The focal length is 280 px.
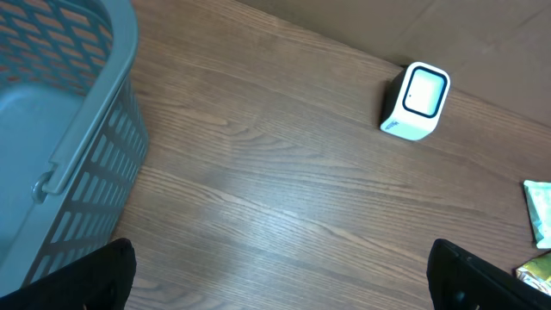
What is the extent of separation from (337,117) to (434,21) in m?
0.23

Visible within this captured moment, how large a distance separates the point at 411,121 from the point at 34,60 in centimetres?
58.3

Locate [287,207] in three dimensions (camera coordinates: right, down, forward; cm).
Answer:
(1.9, 9.0, 48.6)

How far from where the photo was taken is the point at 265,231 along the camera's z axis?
0.47 m

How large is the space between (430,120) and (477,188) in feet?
0.64

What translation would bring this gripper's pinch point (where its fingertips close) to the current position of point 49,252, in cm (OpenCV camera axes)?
(-18.5, 4.5, 13.1)

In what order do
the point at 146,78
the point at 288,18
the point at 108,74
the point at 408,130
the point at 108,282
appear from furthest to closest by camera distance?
the point at 288,18, the point at 408,130, the point at 146,78, the point at 108,74, the point at 108,282

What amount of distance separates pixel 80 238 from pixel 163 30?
39.7 cm

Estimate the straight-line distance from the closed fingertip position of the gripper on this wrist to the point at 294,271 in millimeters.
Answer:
401

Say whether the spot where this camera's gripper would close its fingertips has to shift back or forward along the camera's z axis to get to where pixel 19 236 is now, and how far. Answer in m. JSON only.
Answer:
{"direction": "forward", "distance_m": 0.088}

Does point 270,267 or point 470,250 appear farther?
point 470,250

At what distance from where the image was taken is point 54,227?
0.658 ft

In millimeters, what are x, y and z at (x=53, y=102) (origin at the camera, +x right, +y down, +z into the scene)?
(-359, -86, 444)

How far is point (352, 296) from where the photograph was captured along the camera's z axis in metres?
0.47

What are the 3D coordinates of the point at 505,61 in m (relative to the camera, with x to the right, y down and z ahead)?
(0.429, -0.178, 0.519)

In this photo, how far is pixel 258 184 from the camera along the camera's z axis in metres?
0.49

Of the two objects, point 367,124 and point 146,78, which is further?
point 367,124

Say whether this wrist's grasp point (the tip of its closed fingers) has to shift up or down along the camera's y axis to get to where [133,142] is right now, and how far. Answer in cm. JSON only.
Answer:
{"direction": "up", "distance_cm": 5.1}

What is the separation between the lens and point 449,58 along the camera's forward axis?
0.55 m

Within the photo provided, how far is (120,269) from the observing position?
8.7 centimetres

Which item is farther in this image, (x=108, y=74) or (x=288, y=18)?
(x=288, y=18)

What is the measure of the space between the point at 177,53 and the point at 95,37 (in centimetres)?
22.5

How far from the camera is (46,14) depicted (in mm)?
268

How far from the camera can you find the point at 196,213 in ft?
1.50

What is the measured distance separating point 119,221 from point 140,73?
0.26m

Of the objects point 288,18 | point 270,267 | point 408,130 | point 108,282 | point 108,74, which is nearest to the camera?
point 108,282

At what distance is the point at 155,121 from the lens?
1.567ft
